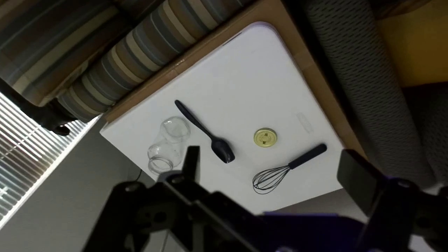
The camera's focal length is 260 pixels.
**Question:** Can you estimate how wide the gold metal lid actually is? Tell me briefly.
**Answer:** 6.6 centimeters wide.

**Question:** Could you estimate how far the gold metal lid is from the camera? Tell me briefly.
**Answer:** That's 75.3 centimeters.

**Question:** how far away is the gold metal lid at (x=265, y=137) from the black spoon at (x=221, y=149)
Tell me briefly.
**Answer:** Roughly 13.4 centimeters in a straight line.

